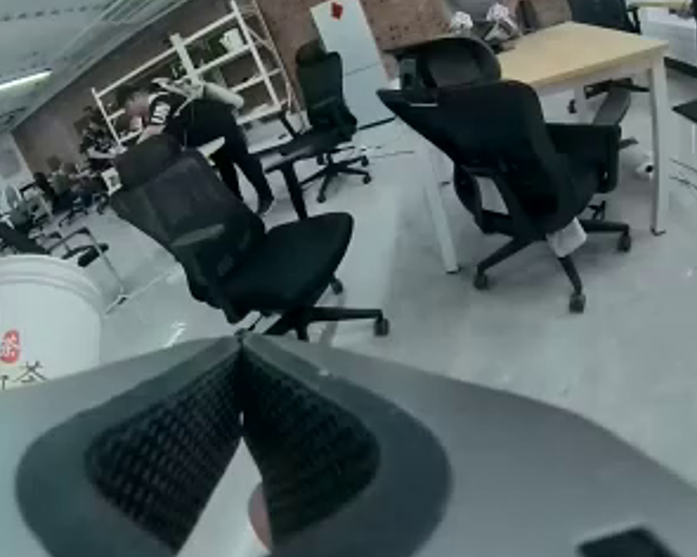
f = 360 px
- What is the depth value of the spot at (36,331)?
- approx. 12 centimeters
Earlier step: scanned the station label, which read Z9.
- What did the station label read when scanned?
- Z9
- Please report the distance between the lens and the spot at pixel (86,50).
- approx. 372 centimeters
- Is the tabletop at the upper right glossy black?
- No, it's light wood-coloured.
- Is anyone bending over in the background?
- Yes, one person is.
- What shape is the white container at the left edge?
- Round, like a bucket
